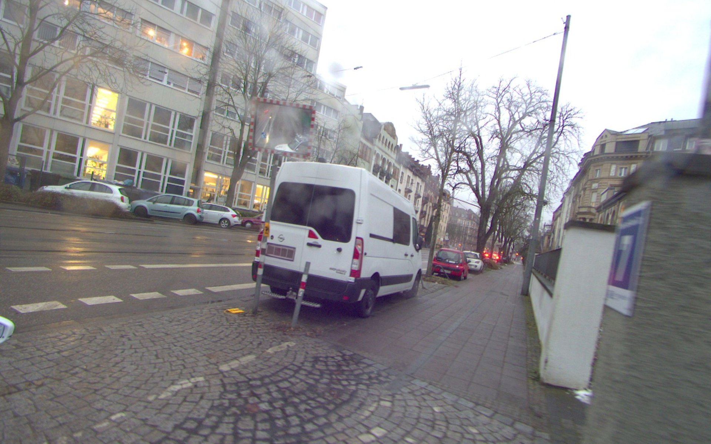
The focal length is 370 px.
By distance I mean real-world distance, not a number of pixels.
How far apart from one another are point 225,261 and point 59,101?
24.5m

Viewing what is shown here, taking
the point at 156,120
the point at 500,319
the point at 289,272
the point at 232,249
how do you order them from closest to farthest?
the point at 289,272 → the point at 500,319 → the point at 232,249 → the point at 156,120

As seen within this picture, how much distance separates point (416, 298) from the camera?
378 inches

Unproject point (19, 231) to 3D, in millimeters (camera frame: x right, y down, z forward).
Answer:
(-8030, -24, 8695)

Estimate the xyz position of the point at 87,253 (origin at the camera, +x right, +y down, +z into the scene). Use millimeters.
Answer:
(-5692, 433, 7713)

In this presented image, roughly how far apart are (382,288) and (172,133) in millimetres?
33296

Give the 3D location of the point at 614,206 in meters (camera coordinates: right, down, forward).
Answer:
(23.11, -2.21, 32.84)

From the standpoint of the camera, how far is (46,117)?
24.8m

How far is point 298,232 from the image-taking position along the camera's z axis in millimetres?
6098

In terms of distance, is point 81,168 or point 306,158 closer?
point 306,158

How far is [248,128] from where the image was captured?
4891 millimetres

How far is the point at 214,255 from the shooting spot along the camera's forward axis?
432 inches

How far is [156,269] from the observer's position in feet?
24.1

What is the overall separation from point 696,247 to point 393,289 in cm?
637

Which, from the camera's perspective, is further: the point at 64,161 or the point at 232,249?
the point at 64,161

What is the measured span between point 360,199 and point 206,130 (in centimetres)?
3398

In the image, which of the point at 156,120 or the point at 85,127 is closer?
the point at 85,127

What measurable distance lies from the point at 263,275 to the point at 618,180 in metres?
53.4

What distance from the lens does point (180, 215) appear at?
21.1 metres

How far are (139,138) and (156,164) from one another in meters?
2.38

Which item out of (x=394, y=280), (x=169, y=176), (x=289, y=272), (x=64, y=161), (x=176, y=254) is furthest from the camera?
(x=169, y=176)

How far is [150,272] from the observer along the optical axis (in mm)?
6994

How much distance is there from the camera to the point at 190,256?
9844 millimetres
